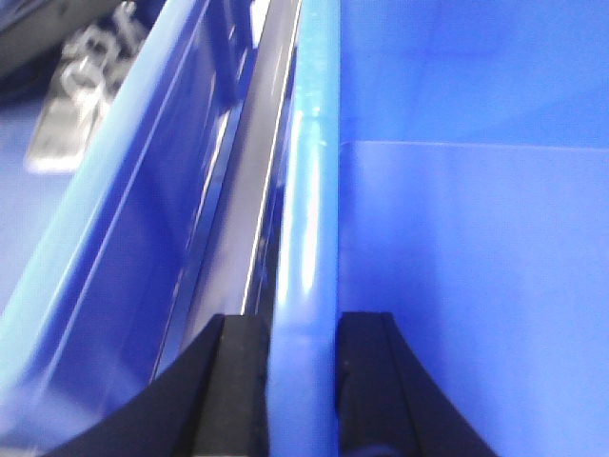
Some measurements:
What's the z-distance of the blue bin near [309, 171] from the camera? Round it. The estimated depth of the blue bin near [309, 171] from the camera is 13 centimeters.
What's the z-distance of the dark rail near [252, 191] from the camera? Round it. The estimated depth of the dark rail near [252, 191] from the camera is 36 centimeters.
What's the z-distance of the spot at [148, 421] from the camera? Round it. The estimated depth of the spot at [148, 421] from the camera is 7 centimeters.
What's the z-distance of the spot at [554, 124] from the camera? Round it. The estimated depth of the spot at [554, 124] from the camera is 32 centimeters.
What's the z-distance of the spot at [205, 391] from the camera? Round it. The estimated depth of the spot at [205, 391] from the camera is 8 centimeters.
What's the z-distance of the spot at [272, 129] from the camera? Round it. The estimated depth of the spot at [272, 129] from the camera is 39 centimeters.
